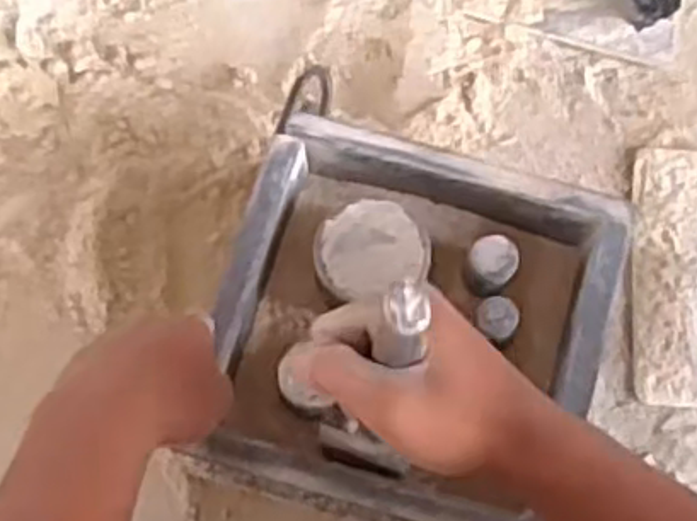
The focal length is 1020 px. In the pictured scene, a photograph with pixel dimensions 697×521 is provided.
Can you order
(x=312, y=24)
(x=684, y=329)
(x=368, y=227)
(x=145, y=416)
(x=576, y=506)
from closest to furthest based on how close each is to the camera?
1. (x=576, y=506)
2. (x=145, y=416)
3. (x=368, y=227)
4. (x=684, y=329)
5. (x=312, y=24)

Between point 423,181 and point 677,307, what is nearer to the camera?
point 423,181

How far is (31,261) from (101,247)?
5.6 centimetres

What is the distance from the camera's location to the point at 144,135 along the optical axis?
0.800 m

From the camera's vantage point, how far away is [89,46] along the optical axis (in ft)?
2.681

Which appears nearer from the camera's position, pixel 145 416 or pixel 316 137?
pixel 145 416

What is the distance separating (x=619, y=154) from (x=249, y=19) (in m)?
0.318

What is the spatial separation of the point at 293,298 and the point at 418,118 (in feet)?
0.641

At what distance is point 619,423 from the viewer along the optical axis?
74.7 centimetres

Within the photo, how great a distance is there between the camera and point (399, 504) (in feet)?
1.987

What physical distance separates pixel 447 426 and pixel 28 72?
0.518 m

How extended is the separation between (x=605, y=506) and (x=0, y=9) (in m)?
0.608

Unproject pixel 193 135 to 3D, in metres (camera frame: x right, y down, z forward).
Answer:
(-0.119, -0.096, 0.796)

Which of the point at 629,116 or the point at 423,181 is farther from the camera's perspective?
the point at 629,116

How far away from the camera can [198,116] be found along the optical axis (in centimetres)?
78.8

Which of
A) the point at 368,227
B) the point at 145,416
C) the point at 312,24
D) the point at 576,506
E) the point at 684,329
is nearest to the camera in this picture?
the point at 576,506

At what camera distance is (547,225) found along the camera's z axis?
678 mm

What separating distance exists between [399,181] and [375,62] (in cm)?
16.9

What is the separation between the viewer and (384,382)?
16.11 inches

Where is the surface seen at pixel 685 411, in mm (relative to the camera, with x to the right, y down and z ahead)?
(252, 113, 746)

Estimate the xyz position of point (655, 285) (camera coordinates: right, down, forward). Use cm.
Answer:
(23.5, 1.9, 76.7)

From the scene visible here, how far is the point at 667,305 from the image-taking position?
76.3 cm

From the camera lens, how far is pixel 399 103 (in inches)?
31.59
